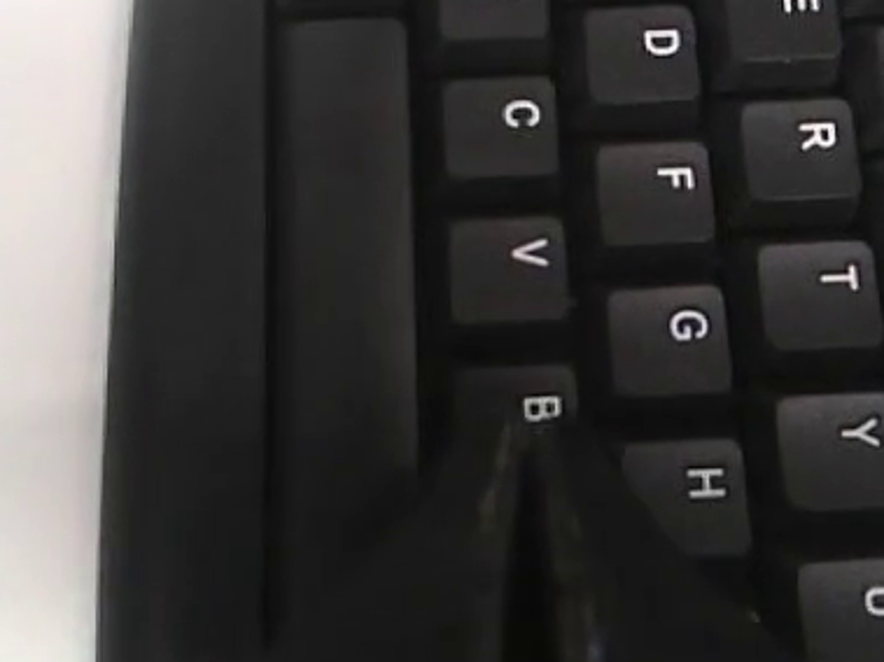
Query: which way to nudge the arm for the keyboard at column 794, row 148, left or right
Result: right
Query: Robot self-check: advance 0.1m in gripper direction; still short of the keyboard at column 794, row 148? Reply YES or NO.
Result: NO.
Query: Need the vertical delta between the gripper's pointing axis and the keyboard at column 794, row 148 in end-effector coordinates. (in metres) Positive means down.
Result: -0.033
